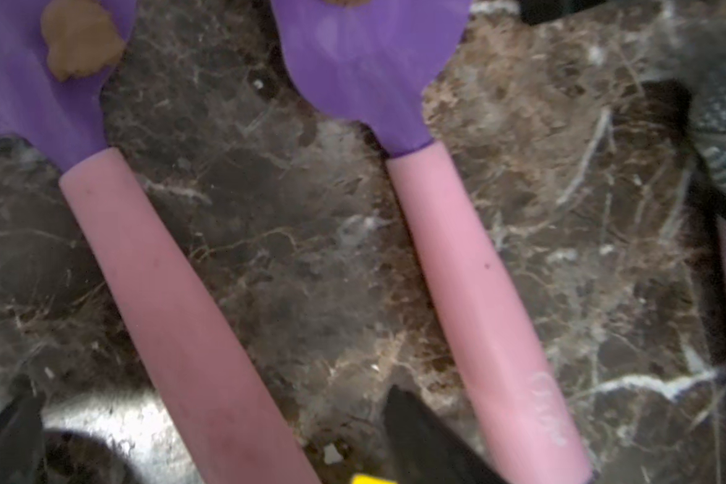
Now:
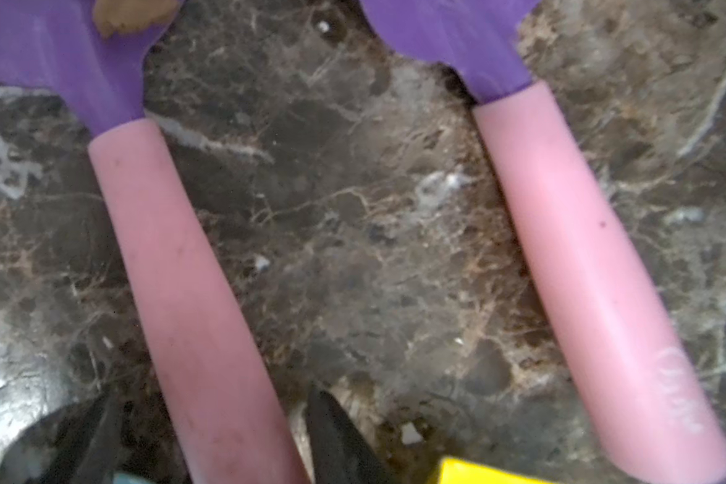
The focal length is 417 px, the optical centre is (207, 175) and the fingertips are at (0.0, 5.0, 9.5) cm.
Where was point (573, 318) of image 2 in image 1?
[467, 346]
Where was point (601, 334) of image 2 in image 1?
[487, 361]
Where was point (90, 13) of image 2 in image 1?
[45, 60]
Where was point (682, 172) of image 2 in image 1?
[560, 218]
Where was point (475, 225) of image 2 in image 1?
[389, 263]
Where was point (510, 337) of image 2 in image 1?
[419, 363]
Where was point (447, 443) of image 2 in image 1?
[364, 462]
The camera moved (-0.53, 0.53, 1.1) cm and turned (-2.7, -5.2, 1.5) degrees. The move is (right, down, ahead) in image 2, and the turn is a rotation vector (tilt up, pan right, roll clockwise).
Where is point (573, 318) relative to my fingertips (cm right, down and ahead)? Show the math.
Same point in image 1: (467, 346)
Lens distortion: small
Without the rotation = (467, 346) rotated by (2.7, 5.2, -1.5) degrees = (522, 326)
Disparity in x = 522 - 573 = -51 px
Pixels from centre = 522 - 207 = 315 px
Depth = (focal length · move right - pixels from centre · move ahead) / disparity = (417 · (-0.53) - 315 · 1.1) / (-51) = (-221.01 - 346.5) / (-51) = -567.51 / (-51) = 11.1 cm
Right of the camera ≈ 9.8 cm
Down from the camera ≈ 3.6 cm
From the fingertips = (right, down, depth) - fingertips = (9.8, 3.6, 11.1) - (0.0, 5.0, 9.5) = (9.8, -1.4, 1.6) cm
Between the fingers? no
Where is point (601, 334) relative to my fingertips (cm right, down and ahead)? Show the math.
Same point in image 1: (487, 361)
Lens distortion: small
Without the rotation = (487, 361) rotated by (2.7, 5.2, -1.5) degrees = (544, 342)
Disparity in x = 544 - 601 = -57 px
Pixels from centre = 544 - 207 = 337 px
Depth = (focal length · move right - pixels from centre · move ahead) / disparity = (417 · (-0.53) - 337 · 1.1) / (-57) = (-221.01 - 370.7) / (-57) = -591.71 / (-57) = 10.4 cm
Right of the camera ≈ 9.9 cm
Down from the camera ≈ 3.7 cm
From the fingertips = (right, down, depth) - fingertips = (9.9, 3.7, 10.4) - (0.0, 5.0, 9.5) = (9.9, -1.3, 0.9) cm
Between the fingers? no
